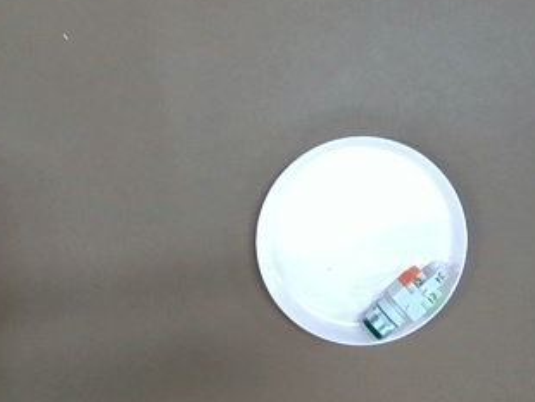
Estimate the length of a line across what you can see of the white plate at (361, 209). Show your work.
Physical size ≈ 18.6 cm
Edges: (256, 240), (466, 240)
Apparent size = 466 − 256 = 210 px
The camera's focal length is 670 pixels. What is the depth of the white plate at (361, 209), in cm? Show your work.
Depth = focal length × physical size / apparent size = 670 × 18.6 / 210 = 59.3 cm
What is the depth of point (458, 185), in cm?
59.7
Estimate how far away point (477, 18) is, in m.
0.581
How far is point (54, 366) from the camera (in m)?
0.626
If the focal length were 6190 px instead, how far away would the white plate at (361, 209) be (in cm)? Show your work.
Depth = focal length × physical size / apparent size = 6190 × 18.6 / 210 = 548.3 cm
